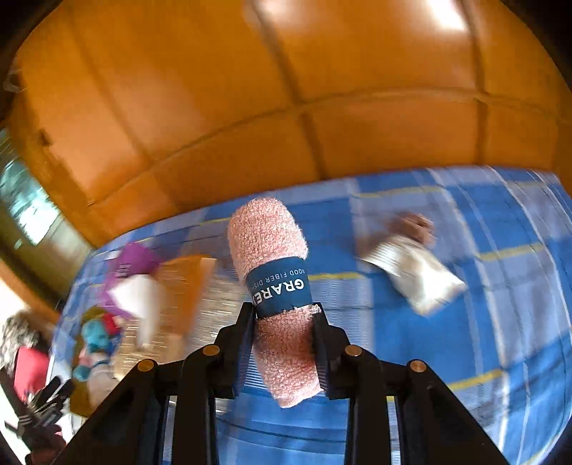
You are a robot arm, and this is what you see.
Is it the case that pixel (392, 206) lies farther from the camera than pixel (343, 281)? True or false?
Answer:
true
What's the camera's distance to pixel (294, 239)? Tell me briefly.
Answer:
Depth: 11.6 cm.
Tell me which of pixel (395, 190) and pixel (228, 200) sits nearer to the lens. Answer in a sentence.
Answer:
Pixel (395, 190) is in front.
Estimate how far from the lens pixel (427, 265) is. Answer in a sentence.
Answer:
I'd say 21.0 cm.
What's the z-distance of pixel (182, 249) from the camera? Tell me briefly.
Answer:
Close to 44.5 cm.
